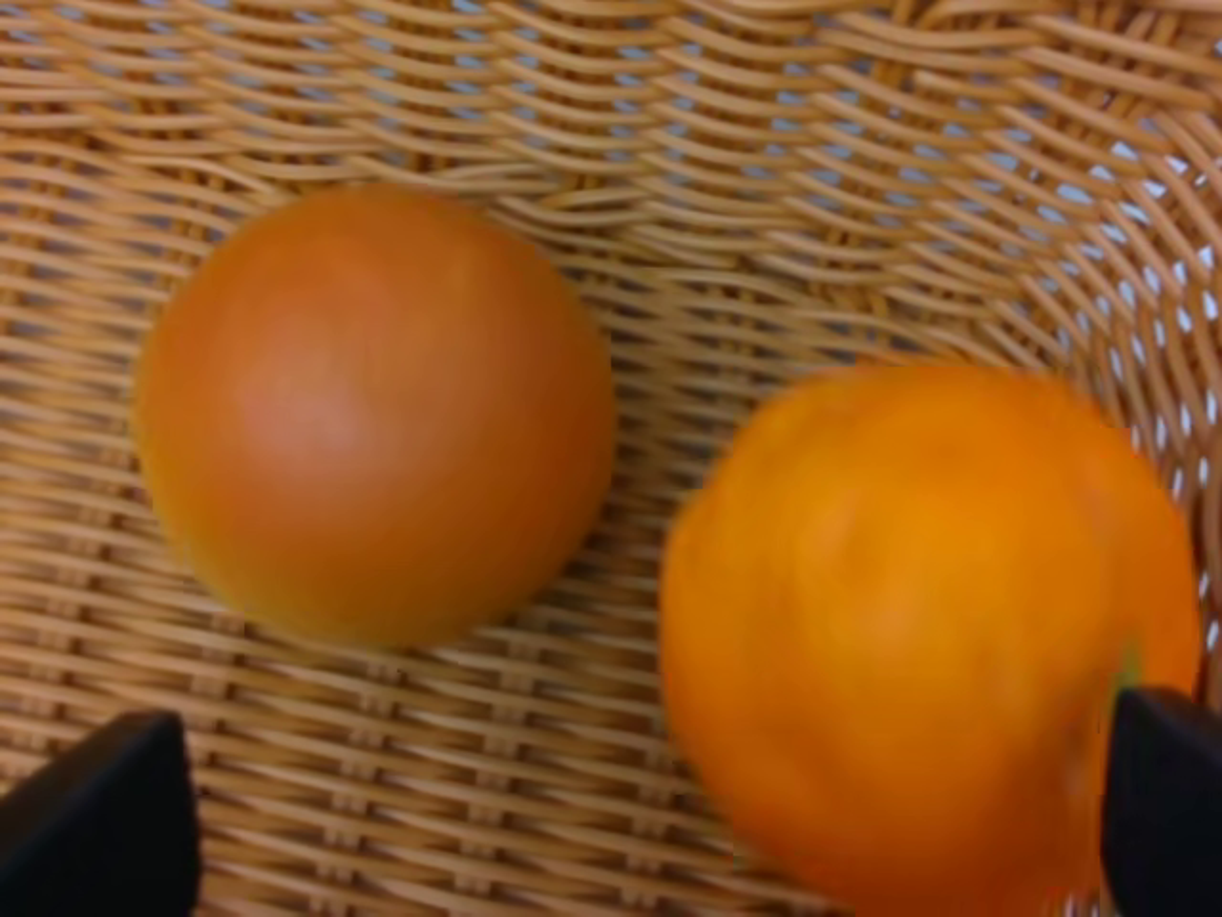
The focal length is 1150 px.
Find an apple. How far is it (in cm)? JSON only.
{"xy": [371, 411], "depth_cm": 15.3}
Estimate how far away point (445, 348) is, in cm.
15.6
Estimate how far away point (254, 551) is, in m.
0.161
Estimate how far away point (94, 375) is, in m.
0.200
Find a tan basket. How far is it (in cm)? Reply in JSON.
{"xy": [573, 79], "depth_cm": 19.0}
